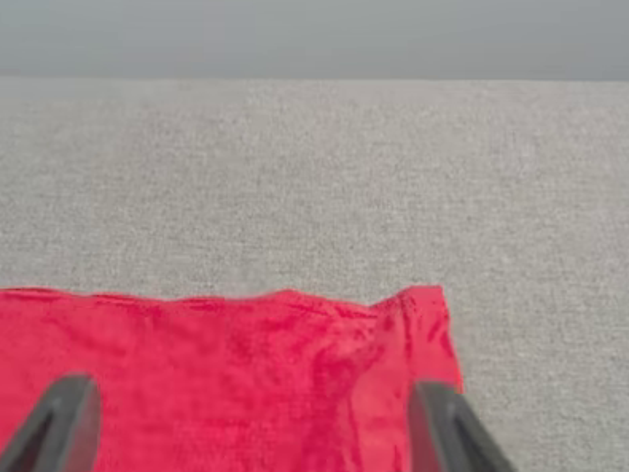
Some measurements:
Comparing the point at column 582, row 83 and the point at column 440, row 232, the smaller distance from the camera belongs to the point at column 440, row 232.
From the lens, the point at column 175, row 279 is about 31.5 cm away.
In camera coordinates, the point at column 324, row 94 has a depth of 44.3 cm.
